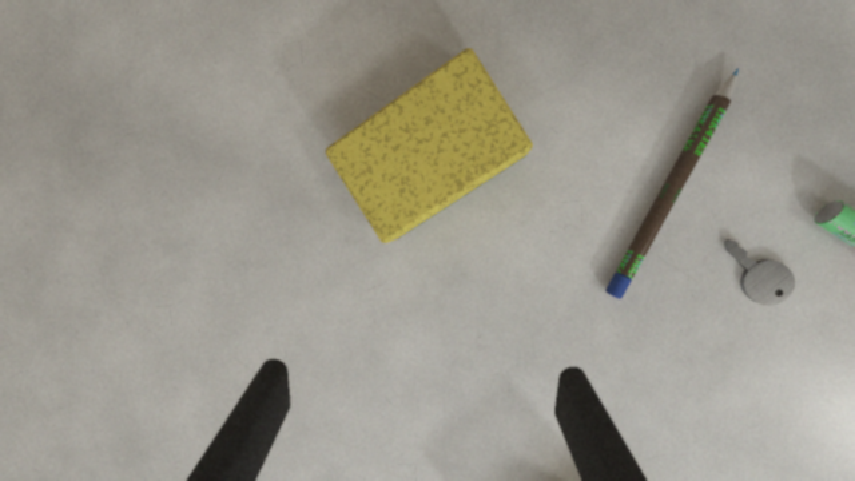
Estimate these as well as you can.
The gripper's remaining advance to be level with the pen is 3.9 in.
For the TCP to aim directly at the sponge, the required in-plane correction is 0.1 in to the right and 2.7 in up.
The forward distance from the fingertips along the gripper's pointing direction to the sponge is 3.9 in.
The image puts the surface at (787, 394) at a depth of 8.7 in.
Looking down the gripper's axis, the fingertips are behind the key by 3.5 in.
